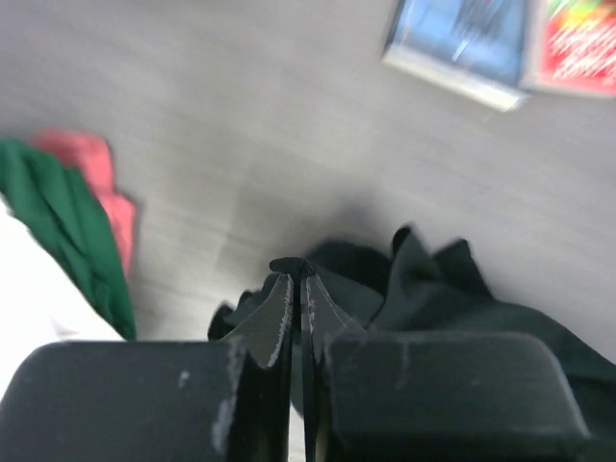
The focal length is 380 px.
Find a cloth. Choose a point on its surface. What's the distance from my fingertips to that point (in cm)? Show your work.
Where the fingertips would meet: at (300, 279), depth ≈ 14.9 cm
Cloth: at (50, 197), depth ≈ 27.8 cm
Forward = object depth − fingertip depth = 27.8 − 14.9 = 12.9 cm
Right of the fingertips ≈ -18.9 cm
Down from the fingertips ≈ -4.4 cm
Total distance = √(forward² + right² + down²) = √(12.9² + (-18.9)² + (-4.4)²) = 23.3 cm
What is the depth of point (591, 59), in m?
0.361
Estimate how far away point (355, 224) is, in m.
0.375
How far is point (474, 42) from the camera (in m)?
0.350
